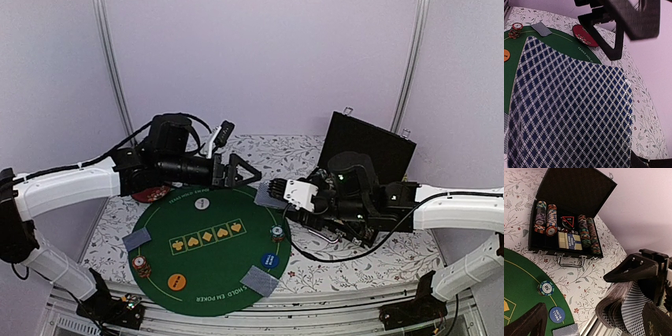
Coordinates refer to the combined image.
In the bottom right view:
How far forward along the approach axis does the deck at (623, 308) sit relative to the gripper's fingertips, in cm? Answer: 1.3 cm
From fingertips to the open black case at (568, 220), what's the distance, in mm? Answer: 414 mm
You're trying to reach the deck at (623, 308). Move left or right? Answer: right
